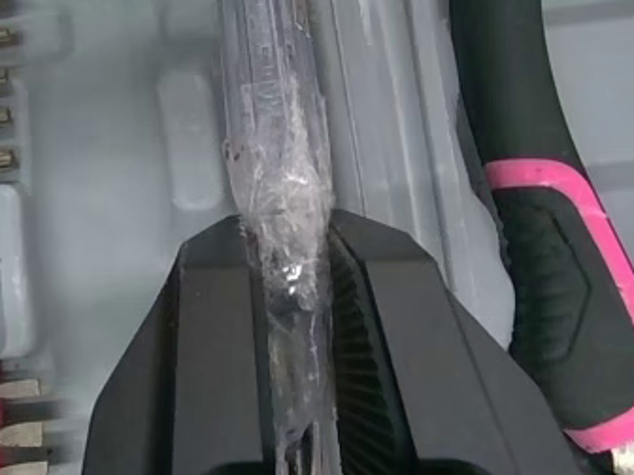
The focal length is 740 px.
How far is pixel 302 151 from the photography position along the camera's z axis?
0.099 meters

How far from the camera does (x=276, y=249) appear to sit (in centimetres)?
9.2

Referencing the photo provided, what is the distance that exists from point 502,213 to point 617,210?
2.3 centimetres

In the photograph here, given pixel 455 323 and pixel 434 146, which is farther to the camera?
pixel 434 146

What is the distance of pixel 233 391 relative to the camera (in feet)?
0.213

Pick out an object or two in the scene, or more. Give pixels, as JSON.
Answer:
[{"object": "clear-handled screwdriver", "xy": [266, 93]}]

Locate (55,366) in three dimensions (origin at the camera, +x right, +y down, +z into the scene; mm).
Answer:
(-44, 22, 124)

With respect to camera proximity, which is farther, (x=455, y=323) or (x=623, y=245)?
(x=623, y=245)

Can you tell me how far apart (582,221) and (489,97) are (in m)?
0.023

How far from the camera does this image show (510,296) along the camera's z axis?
123 millimetres

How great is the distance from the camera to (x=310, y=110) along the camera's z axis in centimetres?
10.4

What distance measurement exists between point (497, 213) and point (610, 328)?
23mm

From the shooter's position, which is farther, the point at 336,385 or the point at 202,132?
the point at 202,132

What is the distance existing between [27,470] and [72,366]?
1.8 centimetres

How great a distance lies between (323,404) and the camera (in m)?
0.095

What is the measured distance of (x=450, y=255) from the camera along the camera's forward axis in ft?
0.395

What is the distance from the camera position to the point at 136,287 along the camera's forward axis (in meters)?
0.126

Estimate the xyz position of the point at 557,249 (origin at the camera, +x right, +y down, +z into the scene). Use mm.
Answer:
(36, 2, 119)
